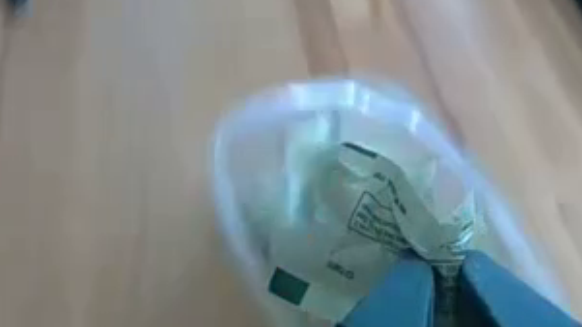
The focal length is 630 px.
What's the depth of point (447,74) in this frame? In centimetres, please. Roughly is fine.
35 centimetres or so.

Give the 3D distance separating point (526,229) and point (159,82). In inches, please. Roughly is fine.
It's about 7 inches.

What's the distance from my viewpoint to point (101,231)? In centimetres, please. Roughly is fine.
About 26 centimetres from the camera.

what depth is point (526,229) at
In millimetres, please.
Its depth is about 288 millimetres.

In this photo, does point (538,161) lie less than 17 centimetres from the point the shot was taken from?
no

